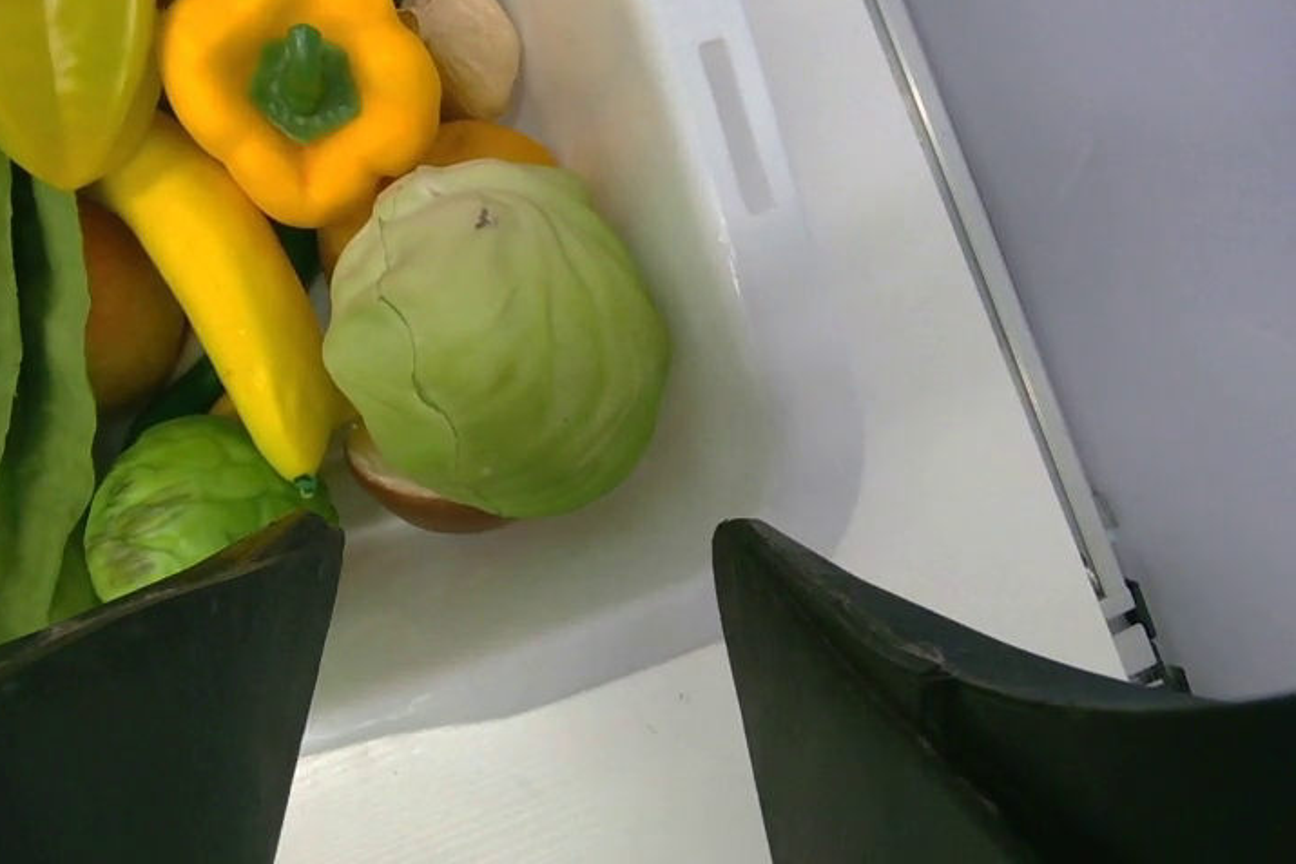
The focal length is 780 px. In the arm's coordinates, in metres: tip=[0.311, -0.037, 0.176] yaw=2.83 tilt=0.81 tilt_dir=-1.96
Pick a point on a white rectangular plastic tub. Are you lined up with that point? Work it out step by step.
White rectangular plastic tub: at (715, 102)
Where the gripper would land, going straight down: (512, 490)
Offset right in the image ~ 0.043 m
Offset up in the image ~ 0.086 m
Image right, in the arm's axes = (cos(yaw), sin(yaw)) = (cos(2.83), sin(2.83)) = (-0.952, 0.307)
Image up, in the arm's axes = (-sin(yaw), cos(yaw)) = (-0.307, -0.952)
Move = offset right * image right + offset up * image up = 0.043 * (-0.952, 0.307) + 0.086 * (-0.307, -0.952) = (-0.067, -0.069) m
Target = tip + move = (0.311, -0.037) + (-0.067, -0.069) = (0.244, -0.106) m
Length of the move = sqrt((-0.067)**2 + (-0.069)**2) = 0.096 m
Lined up (within 0.02 m)? 0.096 >= 0.02, so no
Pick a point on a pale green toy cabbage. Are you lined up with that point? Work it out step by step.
Pale green toy cabbage: at (495, 343)
Where the gripper would land, going straight down: (512, 490)
Offset right in the image ~ -0.004 m
Offset up in the image ~ 0.035 m
Image right, in the arm's axes = (cos(yaw), sin(yaw)) = (cos(2.83), sin(2.83)) = (-0.952, 0.307)
Image up, in the arm's axes = (-sin(yaw), cos(yaw)) = (-0.307, -0.952)
Move = offset right * image right + offset up * image up = -0.004 * (-0.952, 0.307) + 0.035 * (-0.307, -0.952) = (-0.007, -0.035) m
Target = tip + move = (0.311, -0.037) + (-0.007, -0.035) = (0.304, -0.072) m
Length of the move = sqrt((-0.007)**2 + (-0.035)**2) = 0.036 m
Lined up (within 0.02 m)? 0.036 >= 0.02, so no
